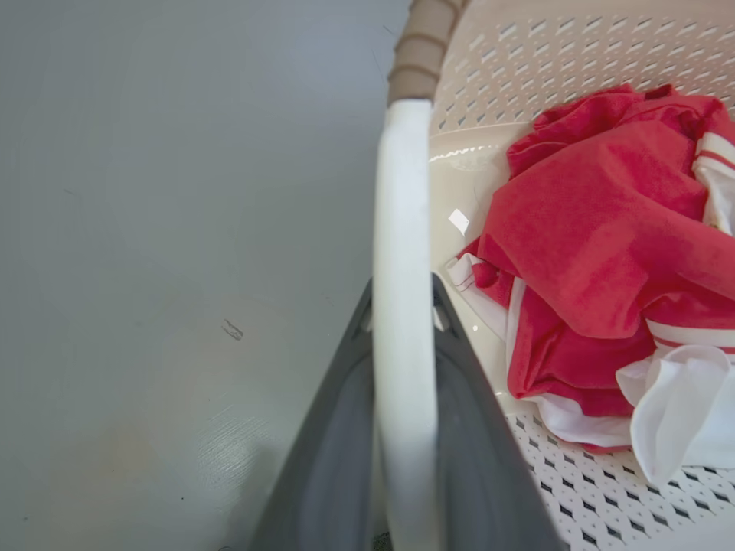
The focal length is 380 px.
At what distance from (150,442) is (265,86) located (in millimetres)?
310

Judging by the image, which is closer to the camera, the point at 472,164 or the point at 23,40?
the point at 472,164

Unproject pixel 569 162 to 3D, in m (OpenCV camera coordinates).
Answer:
(0.089, -0.050, 0.158)

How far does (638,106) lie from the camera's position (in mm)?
172

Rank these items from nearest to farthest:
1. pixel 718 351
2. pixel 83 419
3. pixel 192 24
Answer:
1. pixel 718 351
2. pixel 83 419
3. pixel 192 24

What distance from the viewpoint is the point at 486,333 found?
0.200 meters

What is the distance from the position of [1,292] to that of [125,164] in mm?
154

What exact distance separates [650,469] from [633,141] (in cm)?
14.6

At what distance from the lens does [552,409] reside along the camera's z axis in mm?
186

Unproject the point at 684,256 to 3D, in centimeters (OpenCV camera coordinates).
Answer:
(13.2, -0.8, 14.5)

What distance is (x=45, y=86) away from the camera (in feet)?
1.117

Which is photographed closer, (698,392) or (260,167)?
(698,392)

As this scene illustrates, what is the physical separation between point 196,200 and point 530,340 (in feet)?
1.026

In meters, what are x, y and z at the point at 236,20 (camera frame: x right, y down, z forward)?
(-0.132, -0.257, 0.370)

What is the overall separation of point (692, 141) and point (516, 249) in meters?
0.111

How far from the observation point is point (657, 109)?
0.170m

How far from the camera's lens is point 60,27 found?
13.47 inches

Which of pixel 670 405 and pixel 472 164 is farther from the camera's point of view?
pixel 472 164

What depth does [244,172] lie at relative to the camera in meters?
0.342

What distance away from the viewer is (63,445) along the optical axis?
0.944 feet

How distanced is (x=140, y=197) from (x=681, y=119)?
0.411 metres

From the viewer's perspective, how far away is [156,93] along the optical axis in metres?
0.357

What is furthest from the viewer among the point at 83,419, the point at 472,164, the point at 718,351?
the point at 83,419
